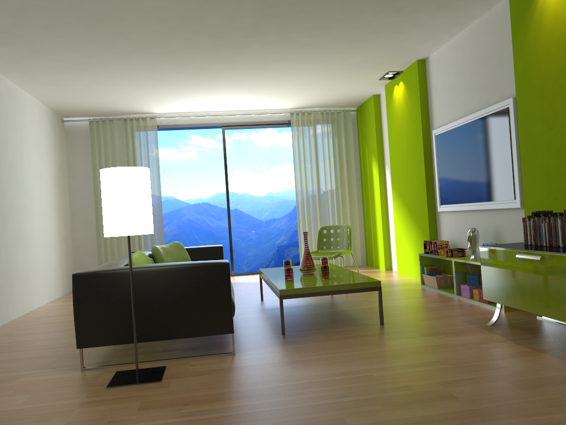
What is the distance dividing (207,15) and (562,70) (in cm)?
277

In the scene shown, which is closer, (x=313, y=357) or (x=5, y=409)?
(x=5, y=409)

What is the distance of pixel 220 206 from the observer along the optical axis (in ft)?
46.0

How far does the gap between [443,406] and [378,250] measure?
17.7 feet

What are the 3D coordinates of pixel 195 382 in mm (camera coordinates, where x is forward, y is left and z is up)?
(2765, 494, -956)

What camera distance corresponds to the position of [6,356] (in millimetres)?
3638

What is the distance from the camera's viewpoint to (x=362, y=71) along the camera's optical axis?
6.07 m

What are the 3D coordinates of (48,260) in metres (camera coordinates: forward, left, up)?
(6.41, 3.07, -0.63)

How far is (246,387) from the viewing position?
2616 millimetres

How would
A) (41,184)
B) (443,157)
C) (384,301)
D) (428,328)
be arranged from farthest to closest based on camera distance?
(41,184)
(443,157)
(384,301)
(428,328)

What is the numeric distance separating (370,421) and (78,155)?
678cm

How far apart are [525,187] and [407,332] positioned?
1.54m

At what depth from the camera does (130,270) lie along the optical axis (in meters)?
2.93

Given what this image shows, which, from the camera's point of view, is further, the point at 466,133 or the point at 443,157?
the point at 443,157

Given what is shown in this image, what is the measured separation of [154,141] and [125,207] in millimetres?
5061

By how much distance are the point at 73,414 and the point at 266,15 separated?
335 centimetres

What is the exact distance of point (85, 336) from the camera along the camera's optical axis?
10.3 ft

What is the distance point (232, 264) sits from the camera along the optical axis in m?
7.92

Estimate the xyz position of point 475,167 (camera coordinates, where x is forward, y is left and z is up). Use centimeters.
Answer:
(477, -188, 43)

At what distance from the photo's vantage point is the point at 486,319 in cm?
380

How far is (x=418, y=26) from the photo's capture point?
4718 mm

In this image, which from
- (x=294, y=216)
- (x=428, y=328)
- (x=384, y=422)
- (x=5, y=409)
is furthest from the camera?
(x=294, y=216)

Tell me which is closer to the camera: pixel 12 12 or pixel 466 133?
pixel 12 12
